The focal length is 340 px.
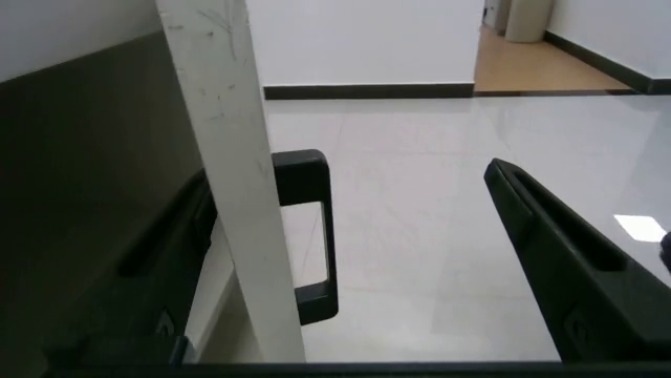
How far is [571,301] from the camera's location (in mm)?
77

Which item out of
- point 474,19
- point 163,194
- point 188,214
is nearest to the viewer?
point 188,214

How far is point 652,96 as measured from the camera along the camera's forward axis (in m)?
1.499

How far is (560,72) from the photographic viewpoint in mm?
1765

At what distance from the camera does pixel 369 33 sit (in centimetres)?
151.7

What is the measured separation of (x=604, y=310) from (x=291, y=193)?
92 millimetres

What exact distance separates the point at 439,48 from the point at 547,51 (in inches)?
41.20

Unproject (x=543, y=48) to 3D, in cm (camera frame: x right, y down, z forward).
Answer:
(130.8, -92.0, 215.4)

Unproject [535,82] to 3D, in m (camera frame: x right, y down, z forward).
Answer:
(0.969, -0.548, 1.665)

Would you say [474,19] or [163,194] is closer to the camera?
[163,194]

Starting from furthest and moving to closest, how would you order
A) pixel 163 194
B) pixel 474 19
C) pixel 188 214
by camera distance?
pixel 474 19 > pixel 163 194 > pixel 188 214

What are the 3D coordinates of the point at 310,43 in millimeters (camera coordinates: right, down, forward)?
(-110, -687, 1560)

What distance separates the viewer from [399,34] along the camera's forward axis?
1.509 meters

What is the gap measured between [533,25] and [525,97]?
1.067 meters

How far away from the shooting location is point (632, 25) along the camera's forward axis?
1612 mm

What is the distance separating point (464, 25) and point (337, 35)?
1.816 feet

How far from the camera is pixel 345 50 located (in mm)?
1552

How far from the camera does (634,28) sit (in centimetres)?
159.7

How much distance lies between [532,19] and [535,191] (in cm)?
268.7

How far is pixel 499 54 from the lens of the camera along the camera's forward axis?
6.808 feet

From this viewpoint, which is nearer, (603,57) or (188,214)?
(188,214)

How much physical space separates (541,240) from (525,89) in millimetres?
1767
